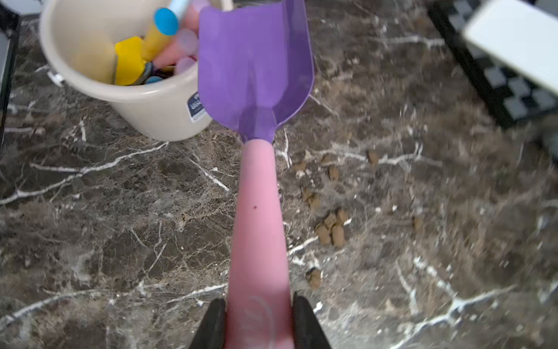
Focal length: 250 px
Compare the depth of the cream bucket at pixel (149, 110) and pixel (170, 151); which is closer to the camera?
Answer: The cream bucket at pixel (149, 110)
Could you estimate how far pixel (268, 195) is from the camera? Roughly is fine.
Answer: Approx. 109 mm
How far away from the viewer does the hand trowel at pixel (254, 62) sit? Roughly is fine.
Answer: Approx. 145 mm
